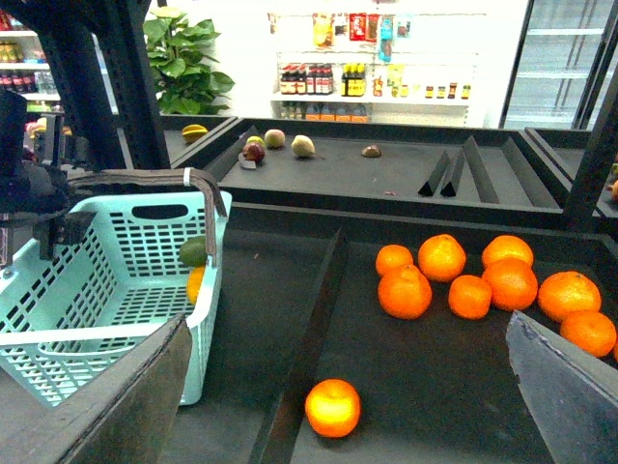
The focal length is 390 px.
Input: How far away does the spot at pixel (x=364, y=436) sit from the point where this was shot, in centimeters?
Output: 52.2cm
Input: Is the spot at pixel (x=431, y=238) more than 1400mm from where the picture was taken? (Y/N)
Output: N
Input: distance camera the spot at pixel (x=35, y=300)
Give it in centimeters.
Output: 54.1cm
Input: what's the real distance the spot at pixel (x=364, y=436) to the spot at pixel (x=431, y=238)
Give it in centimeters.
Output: 44.0cm
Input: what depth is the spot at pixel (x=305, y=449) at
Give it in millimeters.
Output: 508mm
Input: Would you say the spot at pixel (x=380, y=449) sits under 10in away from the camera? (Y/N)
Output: N
